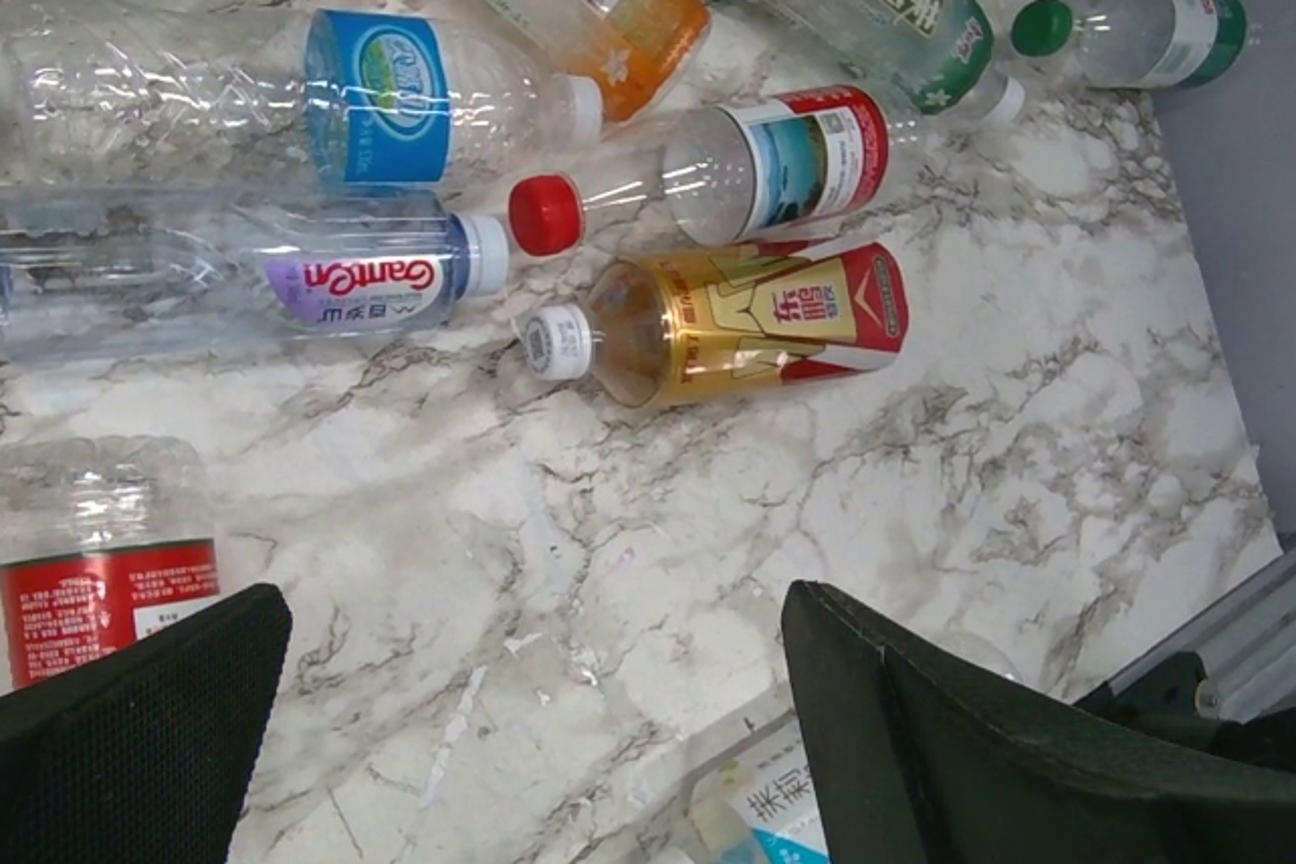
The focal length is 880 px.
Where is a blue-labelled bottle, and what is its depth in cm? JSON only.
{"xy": [130, 271], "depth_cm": 30.7}
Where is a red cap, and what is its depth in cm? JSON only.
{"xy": [546, 221], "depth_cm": 35.7}
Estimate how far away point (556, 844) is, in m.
0.38
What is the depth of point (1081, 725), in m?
0.09
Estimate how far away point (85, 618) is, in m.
0.25
